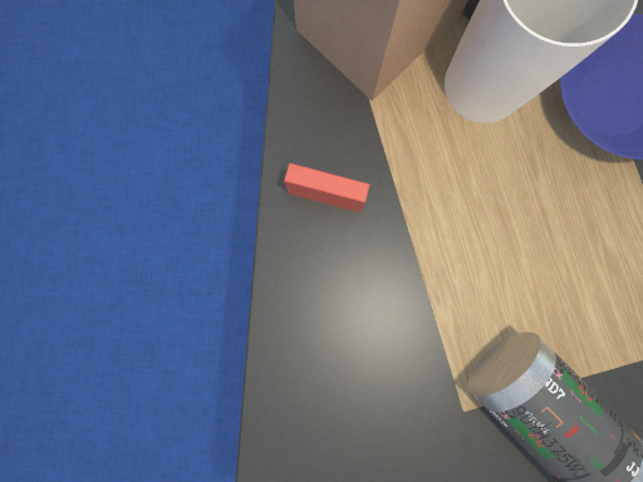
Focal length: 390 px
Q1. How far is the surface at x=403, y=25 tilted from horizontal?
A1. 90 degrees

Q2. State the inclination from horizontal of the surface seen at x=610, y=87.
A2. 0 degrees

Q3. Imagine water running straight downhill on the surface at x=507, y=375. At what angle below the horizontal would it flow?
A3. 90 degrees

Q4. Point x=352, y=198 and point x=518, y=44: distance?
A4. 0.147 m

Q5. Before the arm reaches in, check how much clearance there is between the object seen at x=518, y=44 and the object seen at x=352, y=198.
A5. 0.113 m

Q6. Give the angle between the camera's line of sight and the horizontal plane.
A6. 84 degrees

